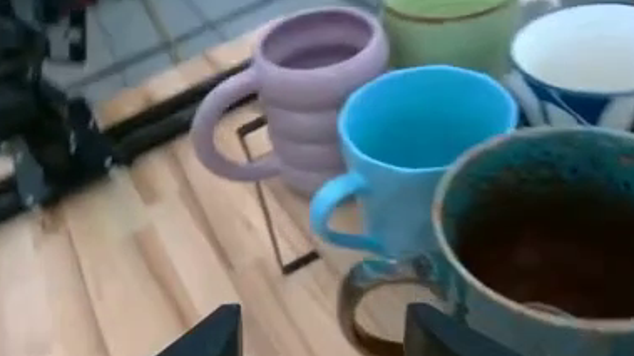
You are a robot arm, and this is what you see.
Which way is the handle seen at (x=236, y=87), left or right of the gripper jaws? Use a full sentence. For alignment with the handle seen at (x=236, y=87), the direction of travel is left.
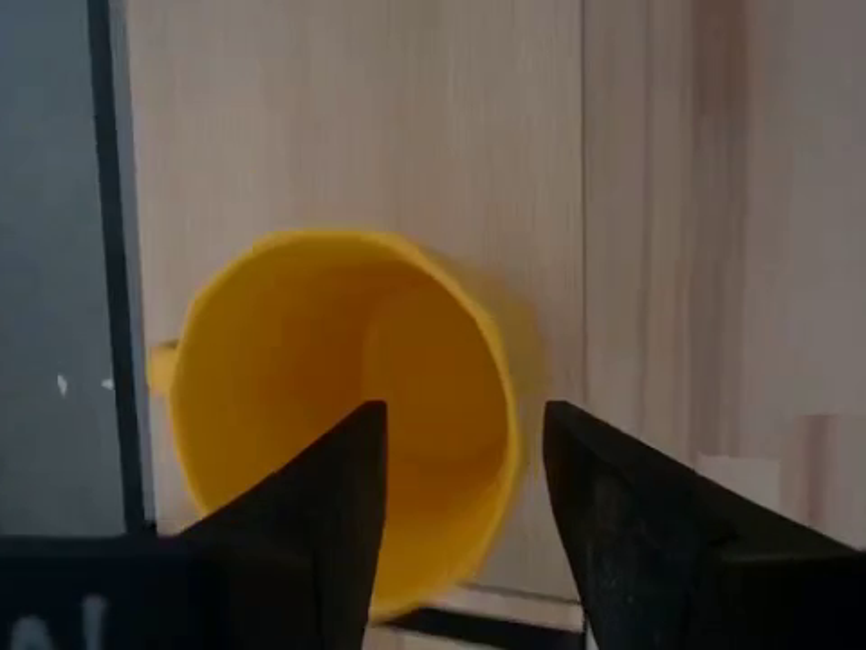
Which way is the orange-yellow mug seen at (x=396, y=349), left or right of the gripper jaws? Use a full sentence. For alignment with the orange-yellow mug seen at (x=396, y=349), the direction of travel is left.
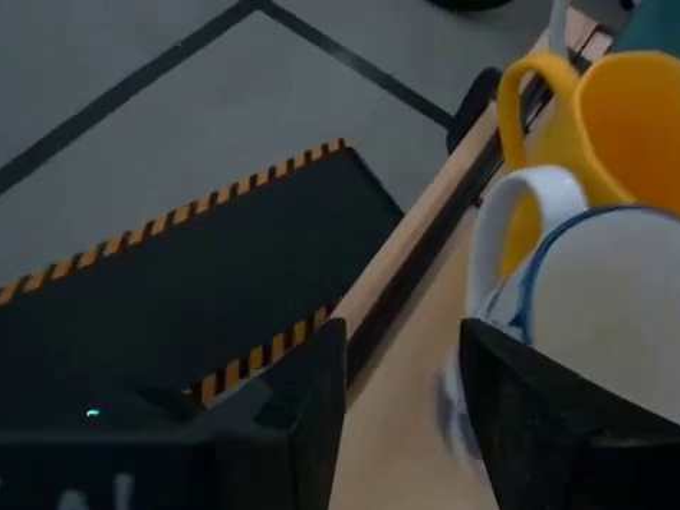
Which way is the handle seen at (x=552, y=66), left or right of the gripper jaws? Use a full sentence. For alignment with the handle seen at (x=552, y=66), the direction of travel is right.
